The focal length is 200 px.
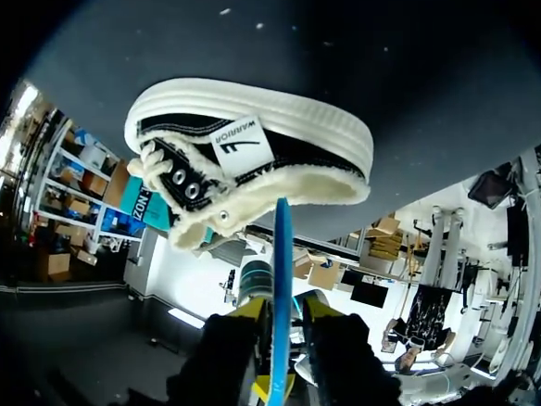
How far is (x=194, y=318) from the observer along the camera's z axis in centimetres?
305.6

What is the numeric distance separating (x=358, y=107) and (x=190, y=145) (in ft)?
0.398

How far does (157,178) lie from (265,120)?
0.303 feet

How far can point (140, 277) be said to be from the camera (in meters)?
3.350

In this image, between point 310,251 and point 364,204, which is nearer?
point 364,204

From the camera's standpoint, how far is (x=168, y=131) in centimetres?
13.4

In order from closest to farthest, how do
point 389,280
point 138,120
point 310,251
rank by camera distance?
1. point 138,120
2. point 310,251
3. point 389,280

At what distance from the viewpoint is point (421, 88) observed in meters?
0.071

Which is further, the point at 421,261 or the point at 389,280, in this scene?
the point at 389,280

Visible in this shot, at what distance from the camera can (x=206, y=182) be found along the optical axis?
12.5 centimetres

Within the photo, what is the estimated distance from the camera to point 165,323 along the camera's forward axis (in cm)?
293.3

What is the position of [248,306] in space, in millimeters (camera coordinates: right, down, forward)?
(-11, 48, 82)

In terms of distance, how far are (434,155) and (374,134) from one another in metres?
0.055

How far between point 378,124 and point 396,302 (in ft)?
12.386

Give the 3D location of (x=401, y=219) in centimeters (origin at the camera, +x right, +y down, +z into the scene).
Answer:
(164.0, 16.6, 204.0)

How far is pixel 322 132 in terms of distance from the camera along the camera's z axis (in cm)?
11.9

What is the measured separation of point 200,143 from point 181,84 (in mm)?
62

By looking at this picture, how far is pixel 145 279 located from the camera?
331.9 cm

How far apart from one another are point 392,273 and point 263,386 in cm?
347.8

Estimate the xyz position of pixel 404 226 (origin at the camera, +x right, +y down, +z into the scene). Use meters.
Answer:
(1.834, 0.282, 2.205)

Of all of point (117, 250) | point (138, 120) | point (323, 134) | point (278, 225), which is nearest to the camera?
point (278, 225)

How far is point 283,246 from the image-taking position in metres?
0.087

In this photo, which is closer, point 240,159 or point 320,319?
point 320,319
